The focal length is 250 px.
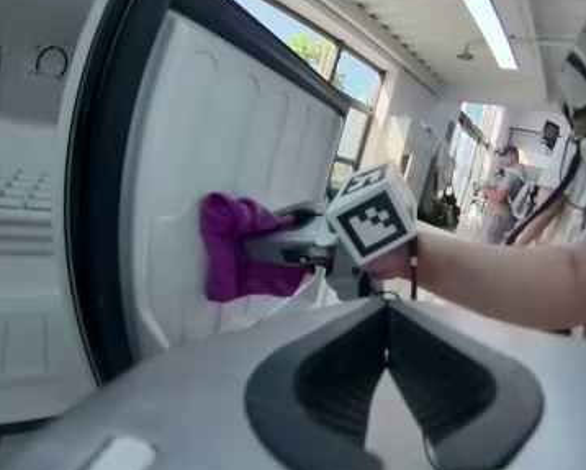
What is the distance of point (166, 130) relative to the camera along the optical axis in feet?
0.624

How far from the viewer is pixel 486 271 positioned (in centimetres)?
22.3

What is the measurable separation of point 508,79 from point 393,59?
64.58 inches

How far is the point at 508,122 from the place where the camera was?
8.768ft

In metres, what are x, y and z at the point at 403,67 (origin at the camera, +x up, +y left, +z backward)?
(2.204, -1.342, -2.552)

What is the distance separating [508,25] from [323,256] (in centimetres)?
266.3

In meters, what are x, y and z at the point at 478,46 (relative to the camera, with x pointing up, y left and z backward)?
(2.018, -1.878, -1.641)

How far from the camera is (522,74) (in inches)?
66.50

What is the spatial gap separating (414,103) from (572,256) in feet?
11.735

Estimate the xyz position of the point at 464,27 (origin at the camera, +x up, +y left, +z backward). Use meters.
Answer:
(2.009, -1.523, -1.453)

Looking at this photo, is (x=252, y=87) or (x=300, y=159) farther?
(x=300, y=159)

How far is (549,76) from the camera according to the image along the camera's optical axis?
137.5cm

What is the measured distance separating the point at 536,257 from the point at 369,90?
133.07 inches

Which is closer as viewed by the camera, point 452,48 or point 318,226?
point 318,226

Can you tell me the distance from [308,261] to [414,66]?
3564 millimetres

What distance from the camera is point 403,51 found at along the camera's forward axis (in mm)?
2367

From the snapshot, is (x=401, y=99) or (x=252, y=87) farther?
(x=401, y=99)

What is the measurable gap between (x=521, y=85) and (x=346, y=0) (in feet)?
8.339

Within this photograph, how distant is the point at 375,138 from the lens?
9.698 feet

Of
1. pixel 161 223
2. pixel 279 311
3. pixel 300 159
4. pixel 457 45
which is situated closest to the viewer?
pixel 161 223

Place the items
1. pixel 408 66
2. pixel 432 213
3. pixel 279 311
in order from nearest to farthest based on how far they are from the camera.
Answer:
pixel 279 311 → pixel 408 66 → pixel 432 213

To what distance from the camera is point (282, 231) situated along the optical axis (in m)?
0.276

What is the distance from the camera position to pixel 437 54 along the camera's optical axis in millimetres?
2198
